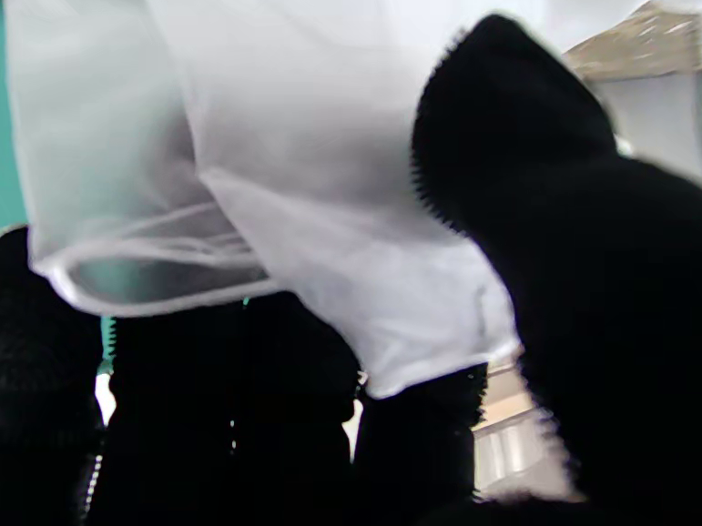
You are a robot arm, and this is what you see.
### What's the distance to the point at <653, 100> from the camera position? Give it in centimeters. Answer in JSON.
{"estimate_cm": 94.3}

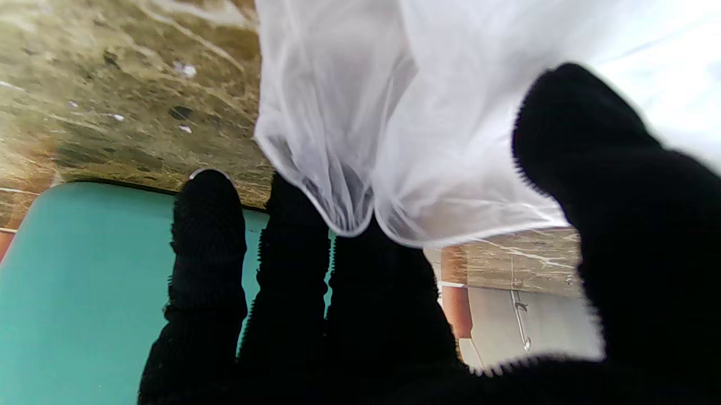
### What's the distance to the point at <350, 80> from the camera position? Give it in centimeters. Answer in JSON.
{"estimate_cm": 7.8}

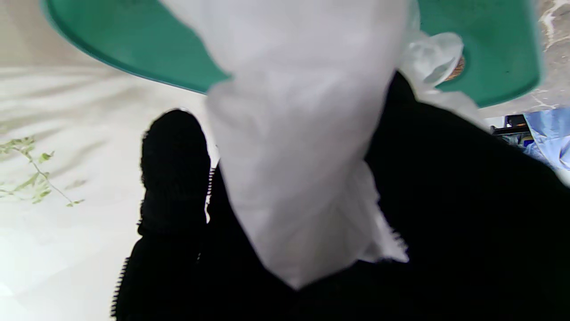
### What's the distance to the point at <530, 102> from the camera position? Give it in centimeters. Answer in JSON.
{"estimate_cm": 58.1}

